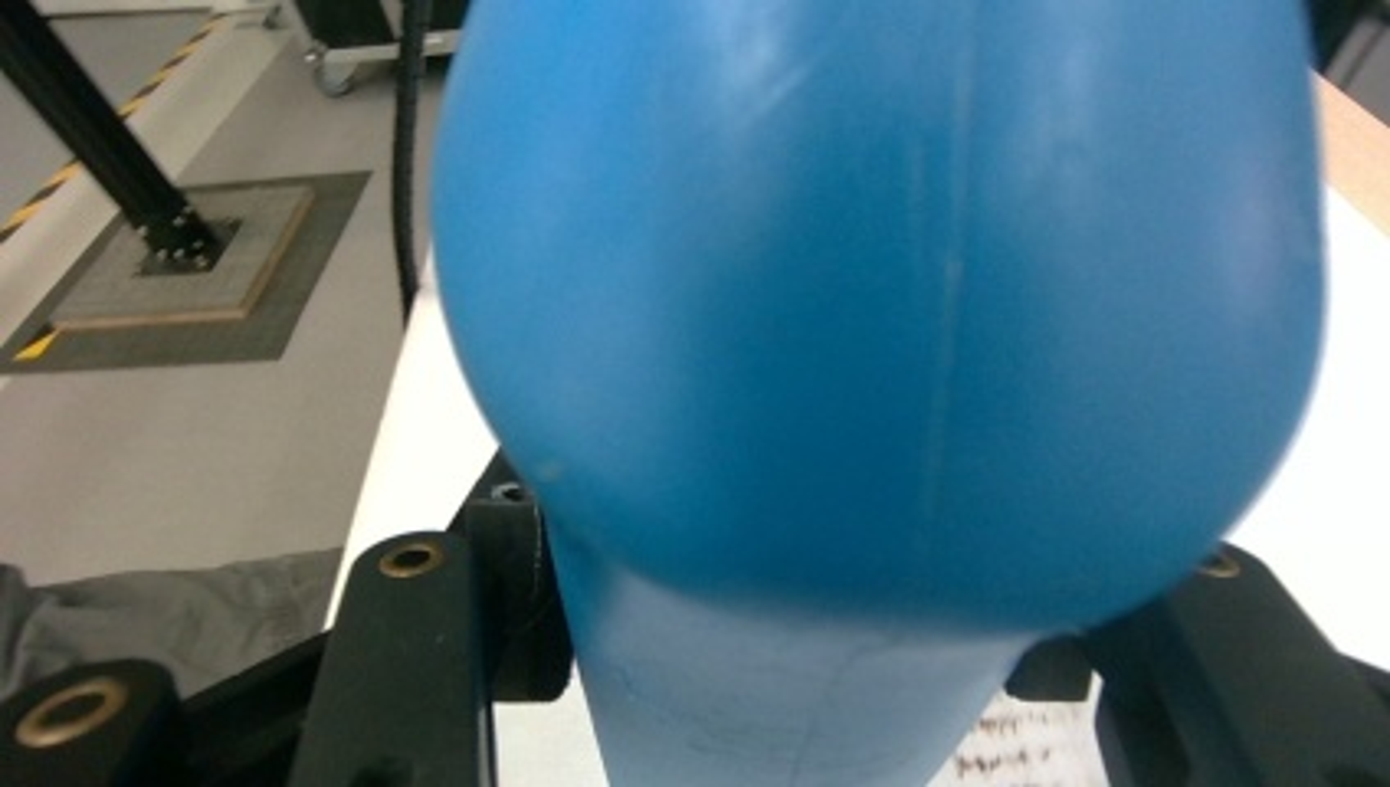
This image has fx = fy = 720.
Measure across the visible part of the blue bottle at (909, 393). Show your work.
Physical size ≈ 6.0 cm
Endpoints: (473, 393), (1309, 393)
Size in the image = 1309 - 473 = 836 px
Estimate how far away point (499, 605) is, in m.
0.079
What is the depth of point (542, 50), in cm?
4.7
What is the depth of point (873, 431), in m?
0.045
